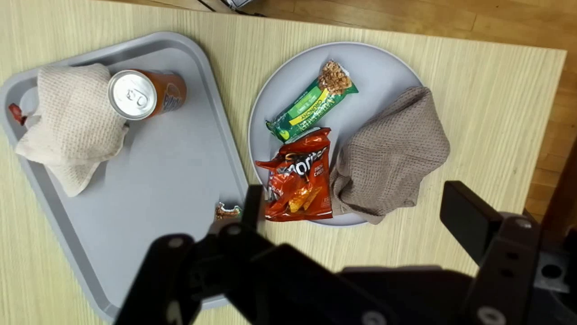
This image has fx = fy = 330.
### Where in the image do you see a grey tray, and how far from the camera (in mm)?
column 167, row 167, 486 mm

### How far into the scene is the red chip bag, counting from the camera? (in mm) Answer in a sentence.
Relative to the camera, the red chip bag sits at a depth of 435 mm.

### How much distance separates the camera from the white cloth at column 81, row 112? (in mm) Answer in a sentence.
The white cloth at column 81, row 112 has a depth from the camera of 399 mm.

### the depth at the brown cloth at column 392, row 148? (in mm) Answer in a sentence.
The brown cloth at column 392, row 148 has a depth from the camera of 426 mm.

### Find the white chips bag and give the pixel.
I can't see the white chips bag here.

